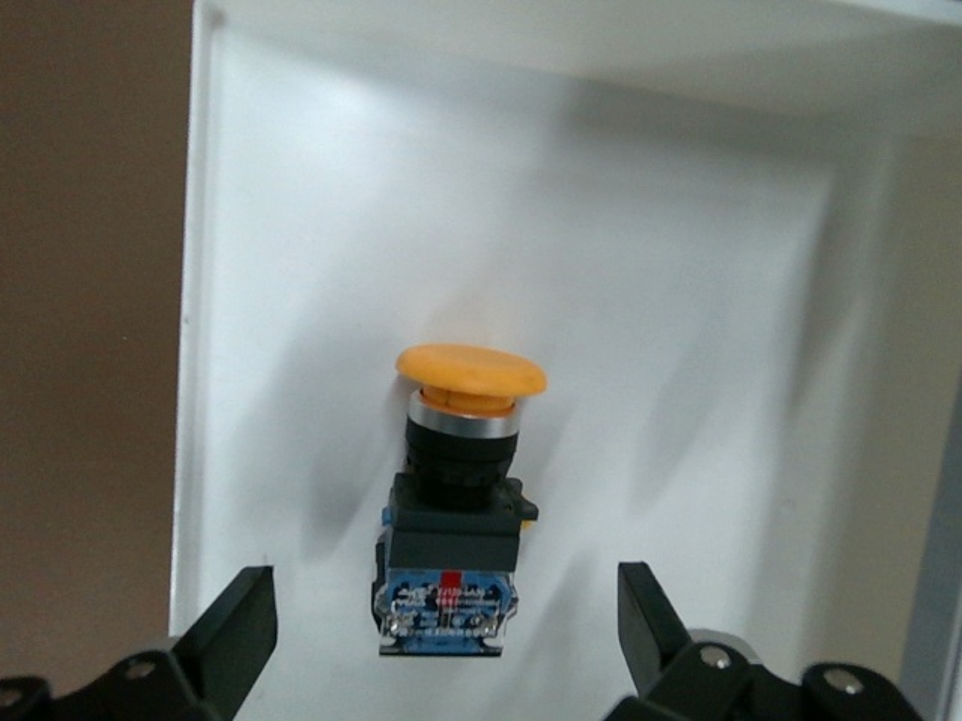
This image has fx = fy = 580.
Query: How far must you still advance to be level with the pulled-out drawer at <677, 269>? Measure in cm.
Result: Looks like 2.9 cm.
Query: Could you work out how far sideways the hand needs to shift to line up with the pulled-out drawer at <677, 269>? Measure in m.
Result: It's 0.072 m to the right.
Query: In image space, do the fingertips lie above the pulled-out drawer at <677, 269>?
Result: No.
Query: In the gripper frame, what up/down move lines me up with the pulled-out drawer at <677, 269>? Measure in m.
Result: Move 0.086 m up.
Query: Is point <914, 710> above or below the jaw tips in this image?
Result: In the image, point <914, 710> is below the jaw tips.
